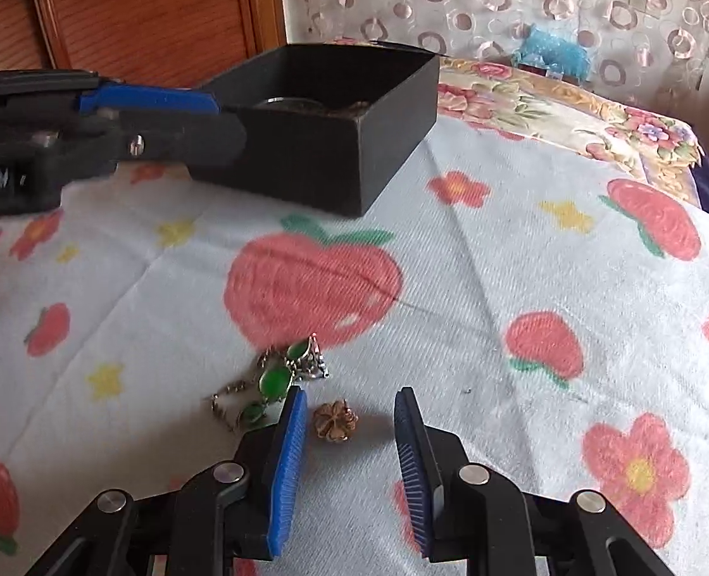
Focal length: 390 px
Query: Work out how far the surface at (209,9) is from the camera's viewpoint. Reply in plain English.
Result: From where the picture was taken, the surface at (209,9) is about 931 millimetres away.
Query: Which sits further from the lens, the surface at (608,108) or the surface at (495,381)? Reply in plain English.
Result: Of the surface at (495,381) and the surface at (608,108), the one sitting further away is the surface at (608,108).
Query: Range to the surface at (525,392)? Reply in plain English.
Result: The distance between the lens and the surface at (525,392) is 131 millimetres.
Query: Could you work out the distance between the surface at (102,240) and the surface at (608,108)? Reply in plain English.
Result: Measured in 3D, the distance from the surface at (102,240) to the surface at (608,108) is 1320 millimetres.
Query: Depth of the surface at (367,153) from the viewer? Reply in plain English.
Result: The estimated depth of the surface at (367,153) from the camera is 174 millimetres.
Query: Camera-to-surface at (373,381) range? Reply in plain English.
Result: As far as I can tell, the surface at (373,381) is 138 millimetres from the camera.
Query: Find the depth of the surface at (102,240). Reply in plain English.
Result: In camera coordinates, the surface at (102,240) has a depth of 204 millimetres.
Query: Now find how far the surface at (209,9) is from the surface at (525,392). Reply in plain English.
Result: The real-world distance between the surface at (525,392) and the surface at (209,9) is approximately 1322 millimetres.
